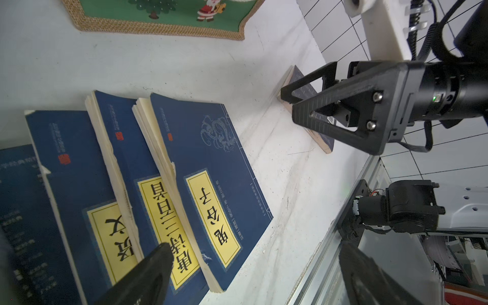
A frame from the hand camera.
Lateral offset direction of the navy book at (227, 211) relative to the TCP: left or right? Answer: left
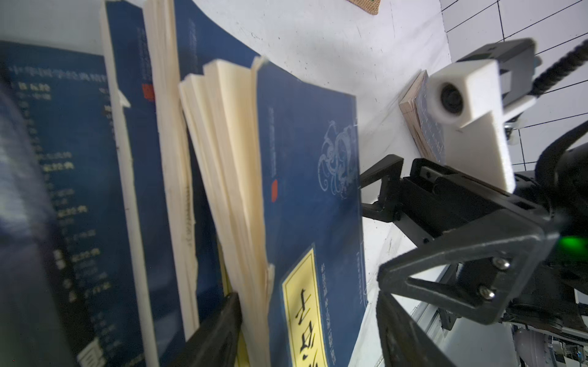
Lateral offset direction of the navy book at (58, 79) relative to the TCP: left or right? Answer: left
